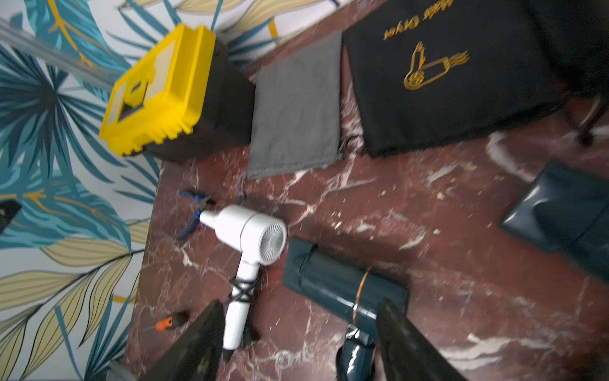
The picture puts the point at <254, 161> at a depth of 17.4 inches.
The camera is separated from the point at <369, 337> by 9.0 inches.
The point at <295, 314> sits 12.9 inches from the camera.
